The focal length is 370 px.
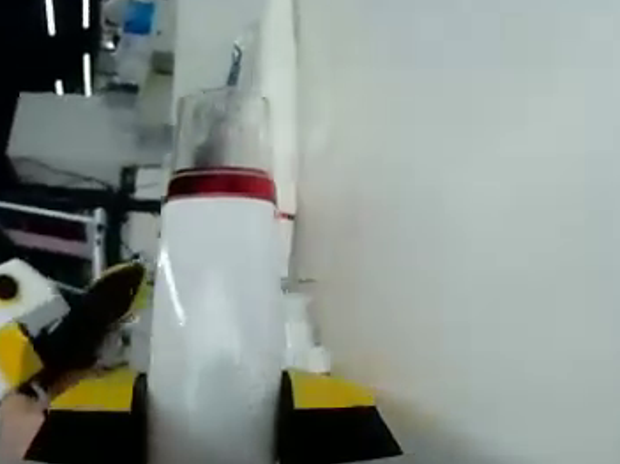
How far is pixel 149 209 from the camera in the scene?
31.42 inches

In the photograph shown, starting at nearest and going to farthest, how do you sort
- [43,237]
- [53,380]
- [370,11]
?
[370,11]
[53,380]
[43,237]

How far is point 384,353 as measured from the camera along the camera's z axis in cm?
12.3

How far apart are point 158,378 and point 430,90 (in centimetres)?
11.3

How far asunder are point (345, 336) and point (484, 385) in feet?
0.22

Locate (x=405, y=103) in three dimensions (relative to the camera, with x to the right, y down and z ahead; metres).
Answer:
(0.033, -0.041, 0.117)

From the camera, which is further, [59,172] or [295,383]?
[59,172]

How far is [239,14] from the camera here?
0.30 meters

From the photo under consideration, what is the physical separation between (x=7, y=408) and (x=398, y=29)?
0.33 meters

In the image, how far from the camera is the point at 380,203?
13.0cm

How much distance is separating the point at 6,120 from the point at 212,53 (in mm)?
4745

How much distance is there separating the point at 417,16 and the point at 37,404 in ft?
1.04

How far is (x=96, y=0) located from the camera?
3.58 meters

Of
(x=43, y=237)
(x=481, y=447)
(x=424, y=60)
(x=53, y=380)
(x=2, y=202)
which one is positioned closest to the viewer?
(x=481, y=447)

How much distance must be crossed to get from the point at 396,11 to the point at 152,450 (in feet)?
0.52

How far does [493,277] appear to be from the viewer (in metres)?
0.09

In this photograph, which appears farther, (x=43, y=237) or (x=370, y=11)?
(x=43, y=237)

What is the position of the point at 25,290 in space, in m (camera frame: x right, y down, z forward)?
(-0.196, 0.045, 0.206)

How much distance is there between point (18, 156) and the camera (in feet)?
11.18

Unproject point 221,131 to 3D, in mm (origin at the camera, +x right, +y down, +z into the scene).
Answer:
(-25, -29, 102)

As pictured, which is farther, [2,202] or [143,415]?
[2,202]

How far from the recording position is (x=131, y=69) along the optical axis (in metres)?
2.93

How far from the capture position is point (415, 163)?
0.11 metres
